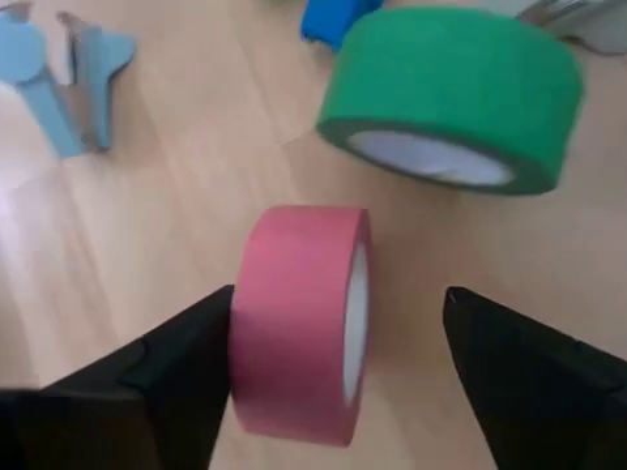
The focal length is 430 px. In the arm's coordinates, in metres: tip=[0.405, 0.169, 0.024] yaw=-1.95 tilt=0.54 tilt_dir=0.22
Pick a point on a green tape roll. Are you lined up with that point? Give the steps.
Green tape roll: pixel (455, 97)
Where the gripper would land: (350, 307)
Error right in the image ~ 0.027 m
Error up in the image ~ 0.043 m
Image right, in the arm's axes = (cos(yaw), sin(yaw)) = (cos(-1.95), sin(-1.95)) = (-0.370, -0.929)
Image up, in the arm's axes = (-sin(yaw), cos(yaw)) = (0.929, -0.370)
Move = error right * image right + error up * image up = 0.027 * (-0.370, -0.929) + 0.043 * (0.929, -0.370) = (0.030, -0.041) m
New position = tip + move = (0.405, 0.169) + (0.030, -0.041) = (0.435, 0.128) m
Distance to move = sqrt(0.030**2 + (-0.041)**2) = 0.051 m
Lined up (within 0.02 m)? 0.051 >= 0.02, so no
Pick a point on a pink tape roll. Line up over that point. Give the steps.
Pink tape roll: pixel (299, 320)
Where the gripper would land: (350, 307)
Error right in the image ~ -0.005 m
Error up in the image ~ -0.001 m
Image right, in the arm's axes = (cos(yaw), sin(yaw)) = (cos(-1.95), sin(-1.95)) = (-0.370, -0.929)
Image up, in the arm's axes = (-sin(yaw), cos(yaw)) = (0.929, -0.370)
Move = error right * image right + error up * image up = -0.005 * (-0.370, -0.929) + (-0.001) * (0.929, -0.370) = (0.001, 0.005) m
New position = tip + move = (0.405, 0.169) + (0.001, 0.005) = (0.406, 0.174) m
Distance to move = sqrt(0.001**2 + 0.005**2) = 0.005 m
Already lined up (within 0.02 m)? 0.005 < 0.02, so yes
